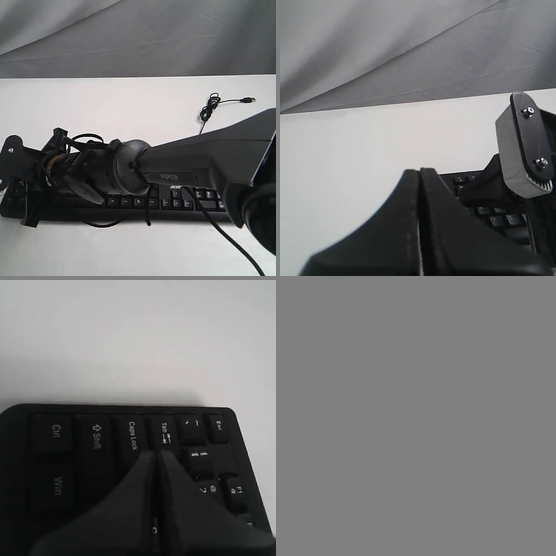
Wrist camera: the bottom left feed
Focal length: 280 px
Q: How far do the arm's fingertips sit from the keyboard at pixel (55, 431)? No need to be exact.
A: 5 cm
